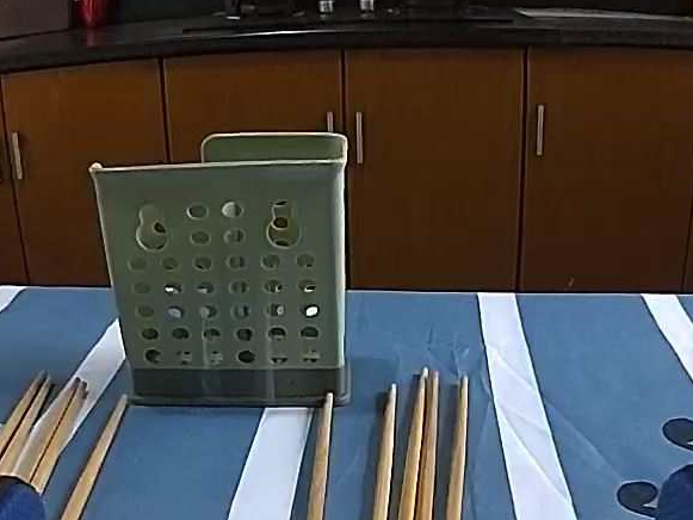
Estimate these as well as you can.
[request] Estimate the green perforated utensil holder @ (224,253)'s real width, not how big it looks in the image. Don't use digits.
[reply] One hundred twenty-eight millimetres.
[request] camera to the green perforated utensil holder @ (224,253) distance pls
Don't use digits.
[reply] Three hundred eighty-one millimetres.
